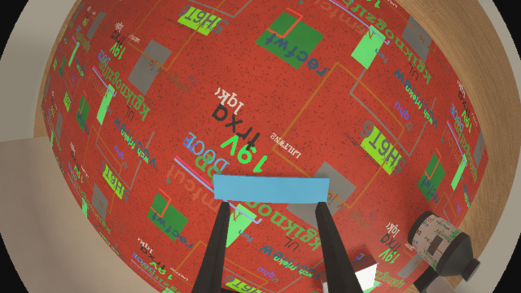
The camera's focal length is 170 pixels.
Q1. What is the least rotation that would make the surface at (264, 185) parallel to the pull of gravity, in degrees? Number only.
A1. 90

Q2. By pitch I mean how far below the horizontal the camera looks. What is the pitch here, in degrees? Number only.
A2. 82

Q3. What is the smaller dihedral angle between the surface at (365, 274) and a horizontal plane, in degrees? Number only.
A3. 0

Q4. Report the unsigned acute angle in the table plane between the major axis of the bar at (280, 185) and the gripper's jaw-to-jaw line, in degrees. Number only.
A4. 0

